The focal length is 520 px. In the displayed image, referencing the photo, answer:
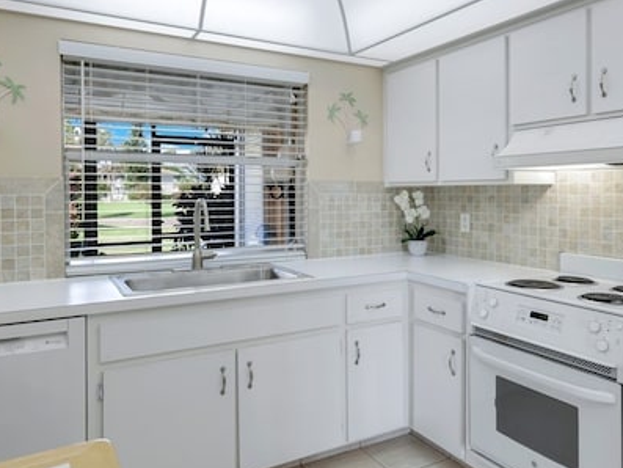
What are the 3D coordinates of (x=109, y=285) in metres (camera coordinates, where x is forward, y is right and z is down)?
(2.41, -0.92, 0.23)

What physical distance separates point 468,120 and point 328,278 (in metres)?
1.14

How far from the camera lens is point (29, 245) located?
2.46 meters

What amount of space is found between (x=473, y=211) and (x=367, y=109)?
94 centimetres

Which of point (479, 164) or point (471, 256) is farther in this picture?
point (471, 256)

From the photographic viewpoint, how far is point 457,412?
250 cm

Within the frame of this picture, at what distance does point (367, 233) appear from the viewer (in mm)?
3375

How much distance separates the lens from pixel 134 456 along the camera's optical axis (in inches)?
85.5

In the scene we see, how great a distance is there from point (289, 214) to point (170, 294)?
1.17 m

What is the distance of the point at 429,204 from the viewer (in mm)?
3489

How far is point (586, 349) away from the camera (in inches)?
73.7

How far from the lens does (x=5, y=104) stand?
2381 millimetres

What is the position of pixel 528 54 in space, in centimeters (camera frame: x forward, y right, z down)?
(236, 102, -85)

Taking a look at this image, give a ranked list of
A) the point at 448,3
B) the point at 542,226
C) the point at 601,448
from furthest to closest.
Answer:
the point at 542,226
the point at 448,3
the point at 601,448

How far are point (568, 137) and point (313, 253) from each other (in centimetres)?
160

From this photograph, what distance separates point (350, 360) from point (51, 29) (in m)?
2.15

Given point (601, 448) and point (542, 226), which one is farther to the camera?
point (542, 226)

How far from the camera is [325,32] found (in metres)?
2.81

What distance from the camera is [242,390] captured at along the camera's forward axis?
237 centimetres

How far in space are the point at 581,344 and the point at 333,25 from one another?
2007 mm

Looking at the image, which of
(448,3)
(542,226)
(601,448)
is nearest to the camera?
(601,448)

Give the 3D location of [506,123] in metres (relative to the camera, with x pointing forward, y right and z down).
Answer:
(2.50, 0.97, -0.55)

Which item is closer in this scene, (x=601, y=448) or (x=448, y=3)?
(x=601, y=448)
